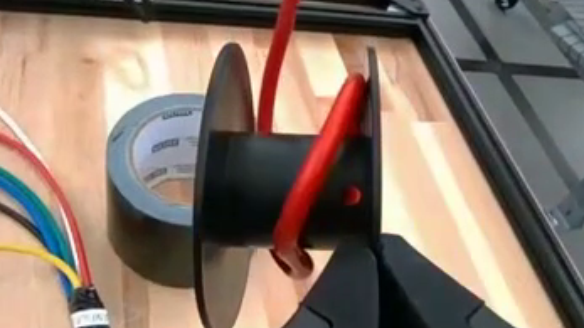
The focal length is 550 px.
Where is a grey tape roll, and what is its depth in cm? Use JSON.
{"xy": [152, 138], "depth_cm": 34.8}
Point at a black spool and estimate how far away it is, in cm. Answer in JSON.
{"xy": [249, 162], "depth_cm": 11.9}
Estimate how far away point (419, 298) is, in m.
0.076
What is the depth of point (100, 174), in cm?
39.0
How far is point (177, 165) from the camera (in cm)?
38.6
